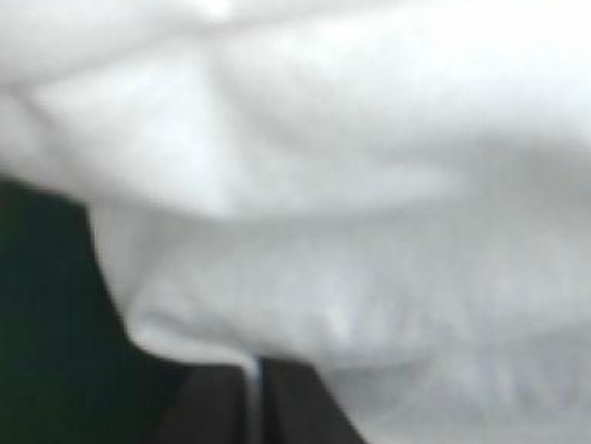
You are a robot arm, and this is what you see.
The straight-line distance between the T-shirt located at 383,142 and point 466,264 is 2 centimetres.
A straight line from point 298,185 to point 38,188 would be 4 centimetres long.
Measured from the camera, the T-shirt located at 383,142 is 10 centimetres away.
Judging by eye, point 466,264 is 11 centimetres from the camera.
Taking depth into account, point 494,81 and point 450,208 are 2 centimetres apart.
The picture puts point 38,188 at a depth of 10 centimetres.
In this image, the depth of point 562,205 is roughly 11 centimetres.
